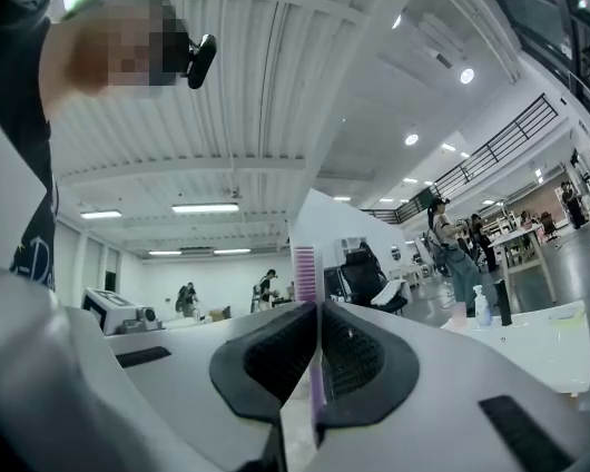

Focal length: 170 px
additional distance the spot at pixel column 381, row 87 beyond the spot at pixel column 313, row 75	2.32 m
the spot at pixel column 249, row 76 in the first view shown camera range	1.15 m
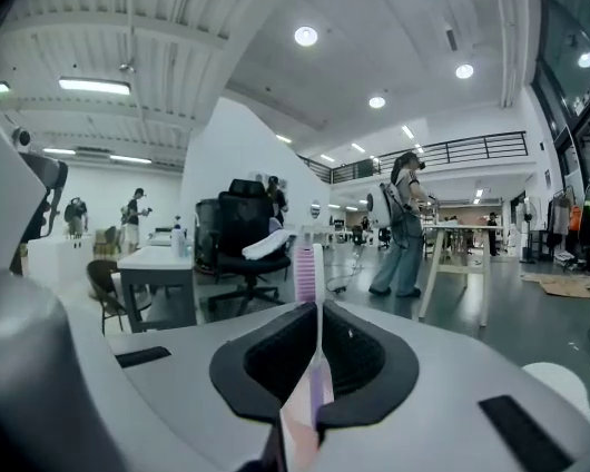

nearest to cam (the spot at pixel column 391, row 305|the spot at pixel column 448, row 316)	the spot at pixel column 448, row 316
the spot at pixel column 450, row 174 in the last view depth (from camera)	3.49 m
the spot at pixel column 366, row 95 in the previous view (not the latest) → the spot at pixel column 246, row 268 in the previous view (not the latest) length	6.97 m
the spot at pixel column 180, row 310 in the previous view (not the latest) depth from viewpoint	5.08 m
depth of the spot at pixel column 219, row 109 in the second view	2.72 m
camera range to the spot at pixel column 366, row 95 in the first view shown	3.81 m
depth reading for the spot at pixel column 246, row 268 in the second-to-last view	5.87 m
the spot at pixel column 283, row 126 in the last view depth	6.54 m
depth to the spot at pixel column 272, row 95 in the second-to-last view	1.37 m
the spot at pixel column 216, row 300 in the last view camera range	1.33 m
